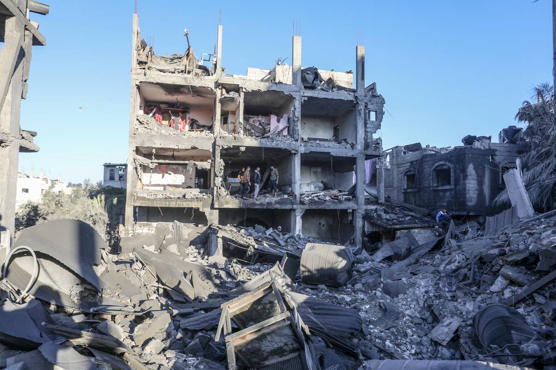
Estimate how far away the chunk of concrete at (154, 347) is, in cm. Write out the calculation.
Edges: (145, 347), (164, 347)
True span ≈ 31.4 cm
Apparent span = 164 − 145 = 19 px
Focal length ≈ 340 px
Distance from the camera = focal length × true span ÷ apparent span = 340 × 31.4 ÷ 19 = 561.9 cm
